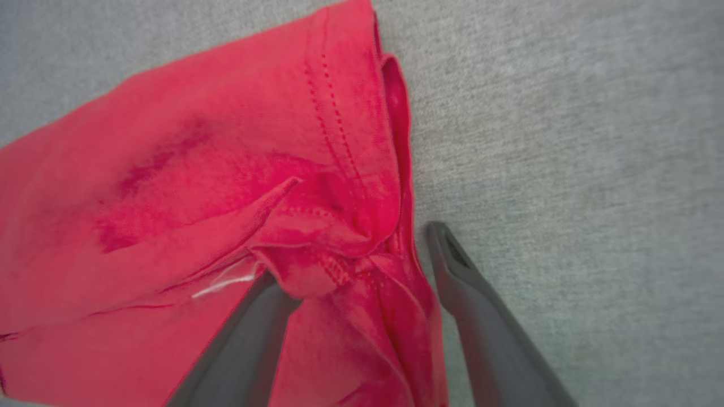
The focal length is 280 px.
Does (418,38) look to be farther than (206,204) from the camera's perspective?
No

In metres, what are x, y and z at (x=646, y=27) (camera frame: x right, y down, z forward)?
(0.075, -0.046, 0.068)

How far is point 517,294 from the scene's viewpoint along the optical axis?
0.09 meters

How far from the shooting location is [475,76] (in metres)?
0.08

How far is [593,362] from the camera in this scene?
8.7 cm

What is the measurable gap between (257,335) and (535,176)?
87 mm

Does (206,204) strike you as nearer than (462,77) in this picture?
No

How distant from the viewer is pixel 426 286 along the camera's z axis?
3.67 inches

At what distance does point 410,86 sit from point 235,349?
0.277ft

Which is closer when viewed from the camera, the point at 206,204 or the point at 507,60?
the point at 507,60

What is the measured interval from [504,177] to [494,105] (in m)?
0.02

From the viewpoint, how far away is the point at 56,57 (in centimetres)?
11.7

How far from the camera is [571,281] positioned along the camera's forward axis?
0.08 m

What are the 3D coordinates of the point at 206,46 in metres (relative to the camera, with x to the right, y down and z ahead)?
(-0.056, -0.056, 0.099)

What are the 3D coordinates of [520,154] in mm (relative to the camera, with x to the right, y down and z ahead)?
(47, -14, 81)

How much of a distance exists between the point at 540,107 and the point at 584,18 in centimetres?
2.5

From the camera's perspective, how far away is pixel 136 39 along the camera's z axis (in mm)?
105

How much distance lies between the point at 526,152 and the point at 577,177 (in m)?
0.02

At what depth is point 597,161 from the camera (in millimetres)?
76

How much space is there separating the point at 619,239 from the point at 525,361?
0.05 m

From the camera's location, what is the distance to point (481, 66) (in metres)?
0.08
